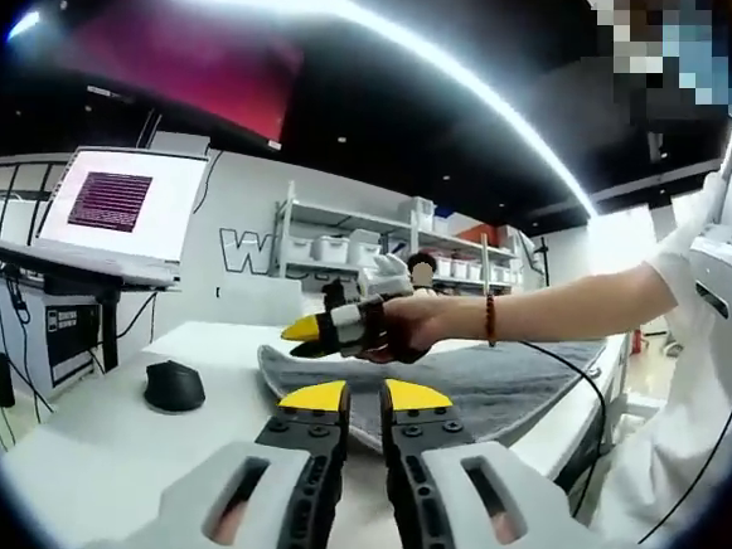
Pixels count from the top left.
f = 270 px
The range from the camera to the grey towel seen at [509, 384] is 28.1 centimetres.
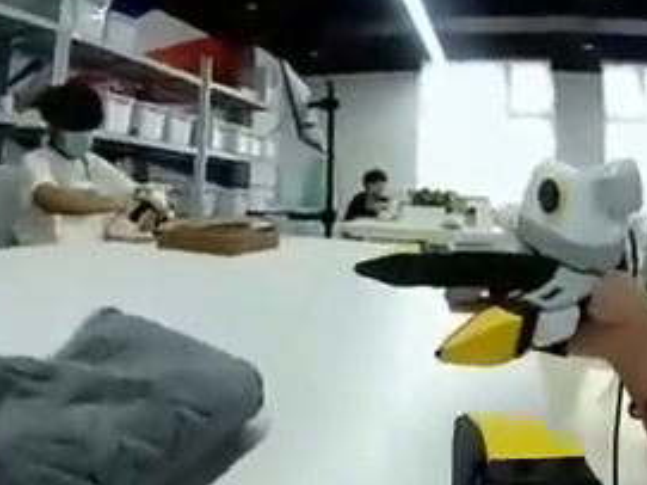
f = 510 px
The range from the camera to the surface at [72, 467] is 16.3 centimetres.
